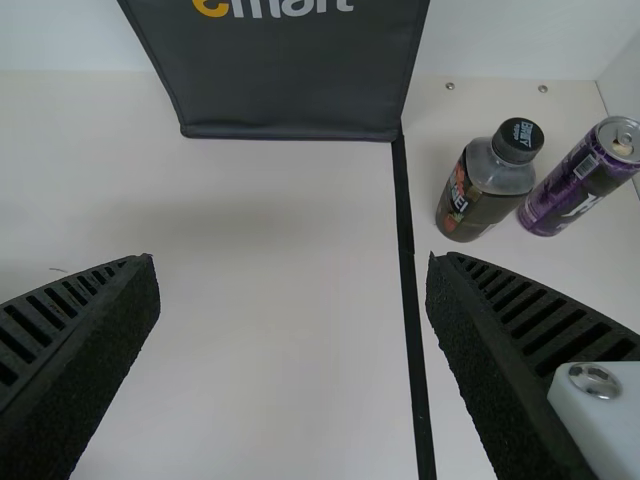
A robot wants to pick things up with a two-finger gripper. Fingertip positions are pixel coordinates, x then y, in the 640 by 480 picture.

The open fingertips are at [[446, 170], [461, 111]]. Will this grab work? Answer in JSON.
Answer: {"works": false, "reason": "misses"}

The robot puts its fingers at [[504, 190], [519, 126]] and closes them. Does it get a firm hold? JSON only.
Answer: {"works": true}

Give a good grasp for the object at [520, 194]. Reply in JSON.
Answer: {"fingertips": [[478, 126], [546, 160]]}

